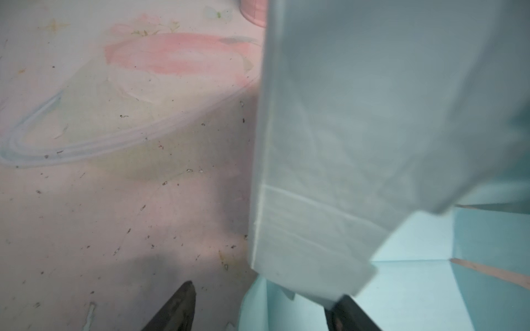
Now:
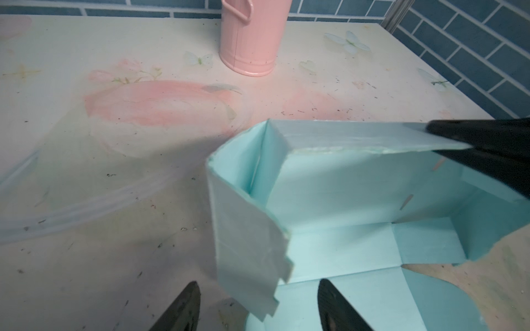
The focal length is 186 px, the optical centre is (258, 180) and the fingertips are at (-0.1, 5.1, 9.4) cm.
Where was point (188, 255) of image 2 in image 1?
[191, 194]
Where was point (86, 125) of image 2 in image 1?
[105, 71]
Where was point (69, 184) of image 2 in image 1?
[86, 122]
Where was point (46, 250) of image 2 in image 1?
[61, 177]
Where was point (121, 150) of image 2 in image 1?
[135, 94]
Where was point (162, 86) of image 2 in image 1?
[179, 38]
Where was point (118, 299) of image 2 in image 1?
[121, 227]
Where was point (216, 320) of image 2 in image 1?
[216, 259]
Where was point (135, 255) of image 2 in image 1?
[141, 189]
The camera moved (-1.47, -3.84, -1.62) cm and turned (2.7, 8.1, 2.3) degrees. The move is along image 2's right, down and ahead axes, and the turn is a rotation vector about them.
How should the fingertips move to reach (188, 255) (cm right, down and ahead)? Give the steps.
Match in image 1: (191, 194)
Lens distortion: small, but non-square pixels can throw off triangulation
Estimated depth: about 15.7 cm
Right of the camera: about -5.9 cm
Down from the camera: about 5.9 cm
Offset = (right, down, depth) - fingertips = (-5.9, 5.9, 15.7) - (-0.1, 5.1, 9.4) = (-5.8, 0.8, 6.3) cm
Between the fingers? no
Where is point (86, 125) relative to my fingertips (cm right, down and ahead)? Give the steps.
Match in image 1: (105, 71)
Lens distortion: small, but non-square pixels can throw off triangulation
Estimated depth: about 19.5 cm
Right of the camera: about -17.9 cm
Down from the camera: about -5.5 cm
Offset = (right, down, depth) - fingertips = (-17.9, -5.5, 19.5) - (-0.1, 5.1, 9.4) = (-17.8, -10.6, 10.1) cm
Between the fingers? no
